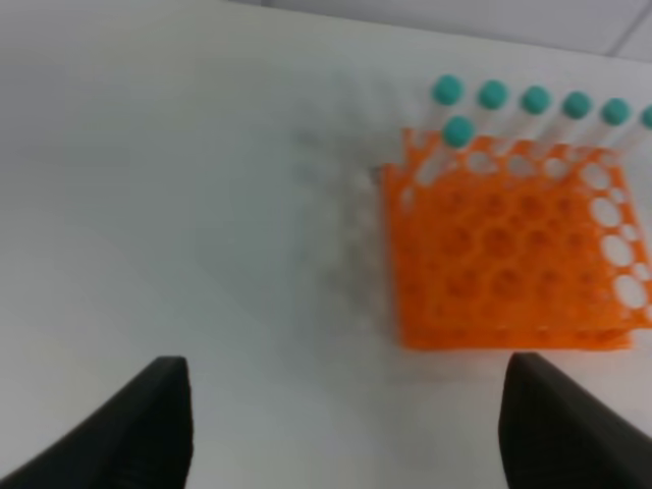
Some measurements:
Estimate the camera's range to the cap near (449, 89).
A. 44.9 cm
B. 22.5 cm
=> A
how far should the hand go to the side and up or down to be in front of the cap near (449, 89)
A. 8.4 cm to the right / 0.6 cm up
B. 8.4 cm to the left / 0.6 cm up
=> A
